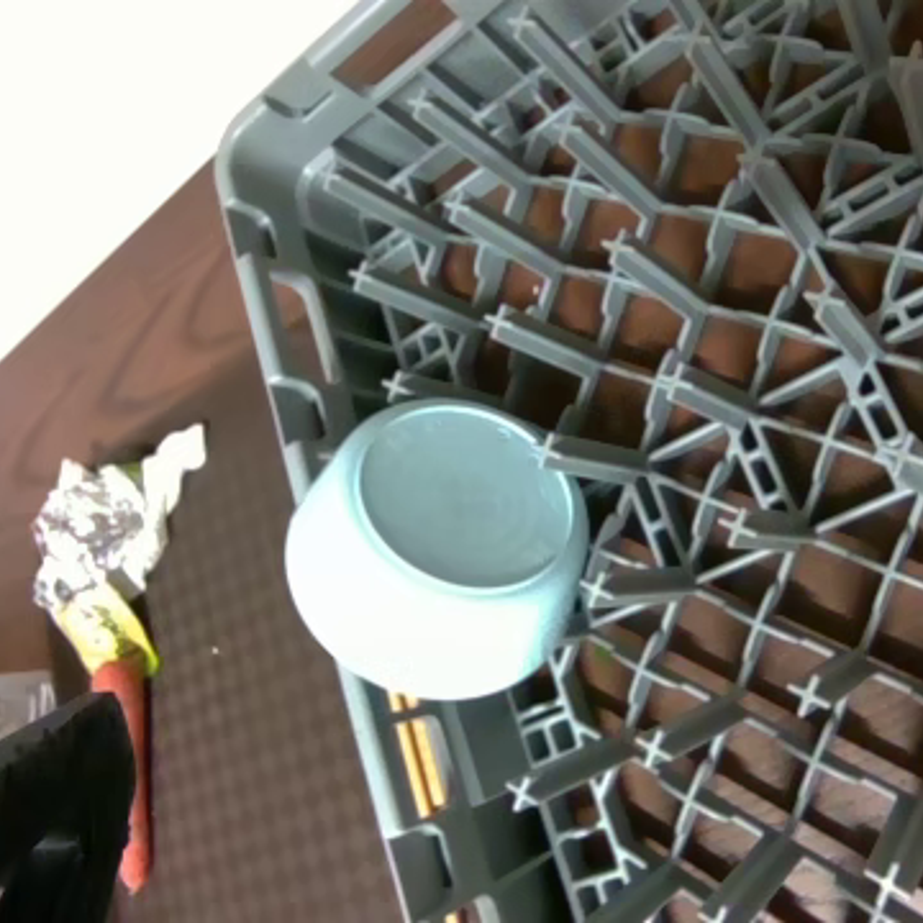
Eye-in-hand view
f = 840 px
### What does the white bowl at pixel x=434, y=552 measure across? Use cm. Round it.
It measures about 10 cm.

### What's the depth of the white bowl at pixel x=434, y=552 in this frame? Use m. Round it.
I'd estimate 0.28 m.

